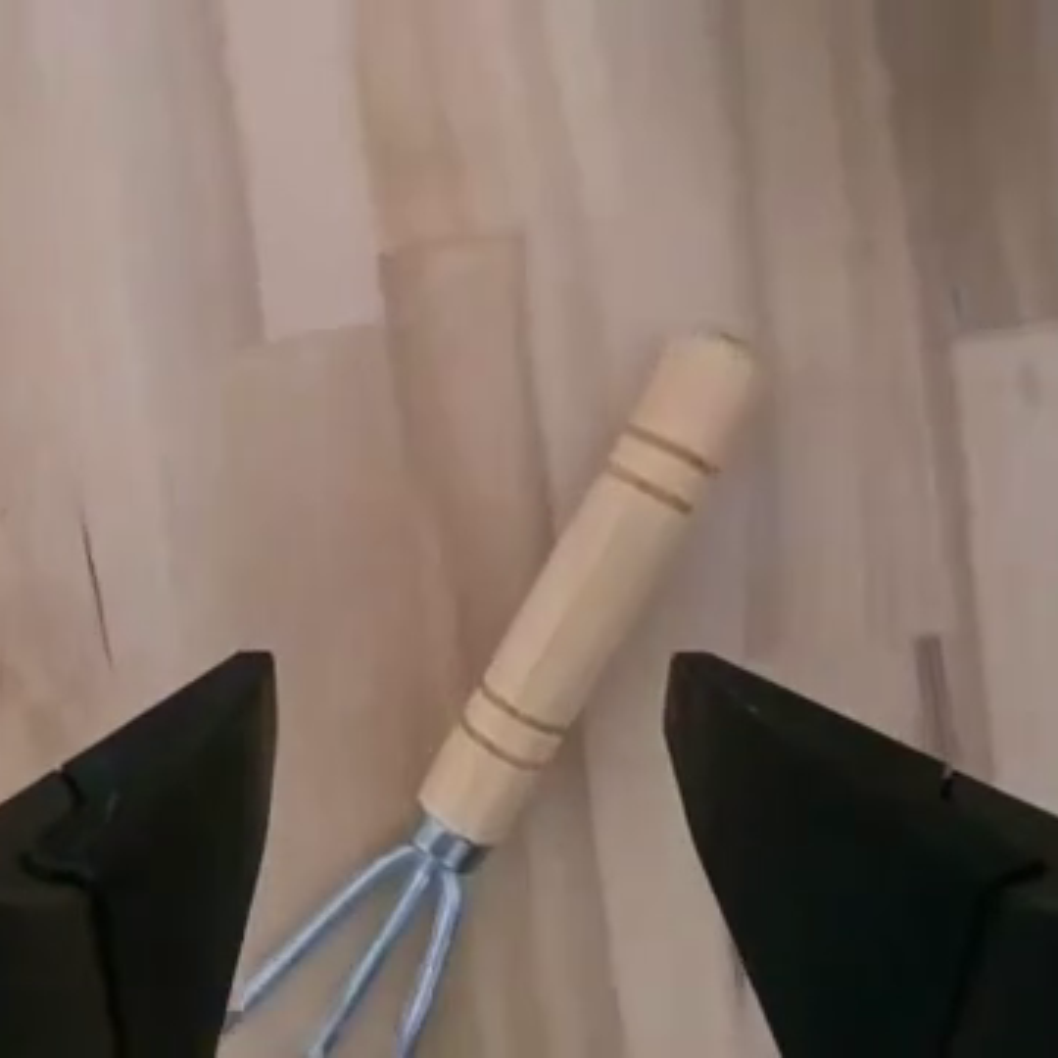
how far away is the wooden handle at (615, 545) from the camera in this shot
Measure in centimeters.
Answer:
~15.5 centimeters.
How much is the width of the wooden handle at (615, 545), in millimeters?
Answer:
~16 millimeters.
